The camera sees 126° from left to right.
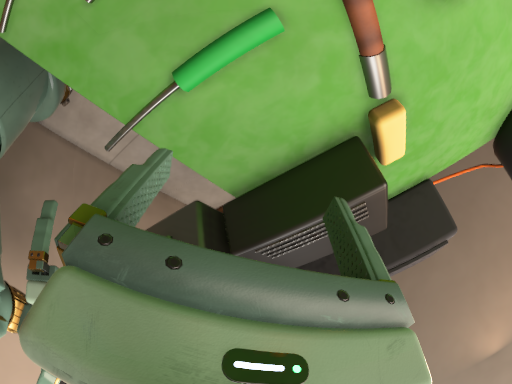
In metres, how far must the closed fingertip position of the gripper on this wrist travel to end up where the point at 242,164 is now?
0.187

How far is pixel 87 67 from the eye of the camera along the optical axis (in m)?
0.158

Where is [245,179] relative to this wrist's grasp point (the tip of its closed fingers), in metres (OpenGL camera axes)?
(-0.014, 0.016, -0.214)

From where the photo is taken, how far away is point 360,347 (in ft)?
0.155

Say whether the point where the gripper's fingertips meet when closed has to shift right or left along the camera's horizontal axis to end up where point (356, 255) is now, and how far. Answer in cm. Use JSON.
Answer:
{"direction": "right", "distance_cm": 5.4}

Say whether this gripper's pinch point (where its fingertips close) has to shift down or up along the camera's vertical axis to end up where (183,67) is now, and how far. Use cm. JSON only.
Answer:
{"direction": "up", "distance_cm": 11.2}

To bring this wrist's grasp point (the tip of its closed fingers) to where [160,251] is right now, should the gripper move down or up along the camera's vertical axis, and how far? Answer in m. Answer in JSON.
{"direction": "down", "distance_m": 0.020}

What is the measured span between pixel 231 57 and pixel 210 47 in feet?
0.071

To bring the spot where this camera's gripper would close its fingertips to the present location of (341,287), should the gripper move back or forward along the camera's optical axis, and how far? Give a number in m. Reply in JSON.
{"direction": "back", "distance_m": 0.087}

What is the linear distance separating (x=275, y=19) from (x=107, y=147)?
232mm

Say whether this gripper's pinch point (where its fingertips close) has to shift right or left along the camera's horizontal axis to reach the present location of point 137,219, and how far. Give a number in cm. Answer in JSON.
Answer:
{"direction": "left", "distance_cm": 5.6}

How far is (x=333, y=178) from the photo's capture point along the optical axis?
1.046ft

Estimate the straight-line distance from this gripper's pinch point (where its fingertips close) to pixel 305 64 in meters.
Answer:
0.157

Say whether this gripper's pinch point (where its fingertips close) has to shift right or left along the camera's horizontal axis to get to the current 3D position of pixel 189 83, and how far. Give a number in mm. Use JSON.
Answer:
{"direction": "left", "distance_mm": 60}

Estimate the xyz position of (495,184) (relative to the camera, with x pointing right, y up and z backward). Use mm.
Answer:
(1447, 45, -873)

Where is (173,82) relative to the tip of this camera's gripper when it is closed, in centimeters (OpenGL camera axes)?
(-7.9, 10.4, -5.0)

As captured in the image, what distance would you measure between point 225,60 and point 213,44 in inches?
0.75

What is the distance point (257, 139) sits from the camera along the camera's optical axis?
0.299 m

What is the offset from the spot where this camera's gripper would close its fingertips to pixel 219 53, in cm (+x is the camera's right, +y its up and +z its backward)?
(-3.0, 11.8, -2.6)

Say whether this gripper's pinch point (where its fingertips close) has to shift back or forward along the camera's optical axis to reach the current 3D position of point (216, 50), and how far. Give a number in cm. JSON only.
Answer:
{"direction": "forward", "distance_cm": 2.5}
